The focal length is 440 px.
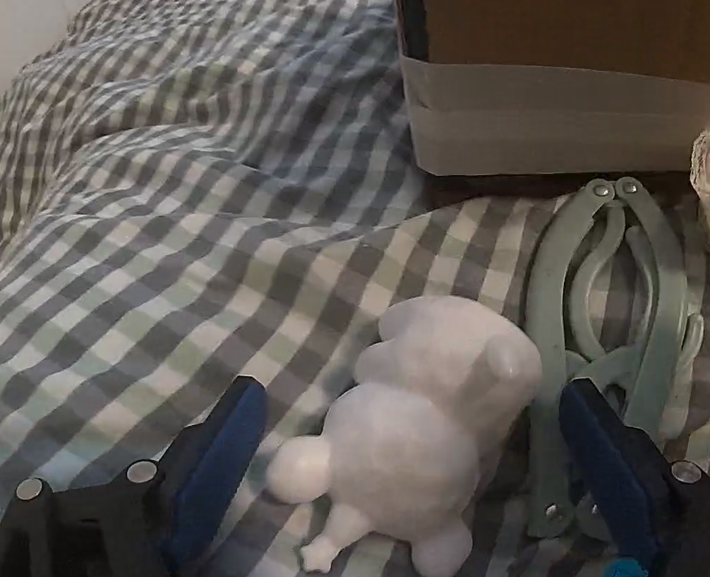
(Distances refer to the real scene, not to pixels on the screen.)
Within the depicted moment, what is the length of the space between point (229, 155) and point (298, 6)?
0.175m

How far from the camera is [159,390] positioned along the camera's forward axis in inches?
3.98

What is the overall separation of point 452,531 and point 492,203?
115 millimetres

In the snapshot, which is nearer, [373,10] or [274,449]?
[274,449]

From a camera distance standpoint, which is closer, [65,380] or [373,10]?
[65,380]

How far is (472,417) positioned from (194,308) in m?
0.085

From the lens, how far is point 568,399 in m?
0.096

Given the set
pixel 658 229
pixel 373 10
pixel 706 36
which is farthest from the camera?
pixel 373 10

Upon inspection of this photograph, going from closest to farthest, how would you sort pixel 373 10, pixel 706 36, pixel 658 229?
pixel 706 36 → pixel 658 229 → pixel 373 10

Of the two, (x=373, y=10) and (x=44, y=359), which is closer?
(x=44, y=359)

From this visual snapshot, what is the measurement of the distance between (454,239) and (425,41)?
0.069 meters

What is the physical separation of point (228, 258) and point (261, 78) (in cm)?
14.2

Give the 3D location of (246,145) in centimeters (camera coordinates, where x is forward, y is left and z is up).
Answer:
(21.1, 5.7, 7.2)

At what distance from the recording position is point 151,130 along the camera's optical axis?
0.227 meters

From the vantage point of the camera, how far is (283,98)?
214mm

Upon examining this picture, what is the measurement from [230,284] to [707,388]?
0.513 ft

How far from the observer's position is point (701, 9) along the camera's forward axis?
76 mm

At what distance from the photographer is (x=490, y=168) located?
14.7 centimetres

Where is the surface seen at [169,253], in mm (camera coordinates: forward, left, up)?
(137, 63, 11)

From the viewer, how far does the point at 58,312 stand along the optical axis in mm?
109

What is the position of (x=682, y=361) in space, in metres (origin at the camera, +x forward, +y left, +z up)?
(0.105, -0.100, -0.024)

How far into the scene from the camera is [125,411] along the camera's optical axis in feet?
0.307

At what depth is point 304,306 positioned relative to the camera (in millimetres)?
135
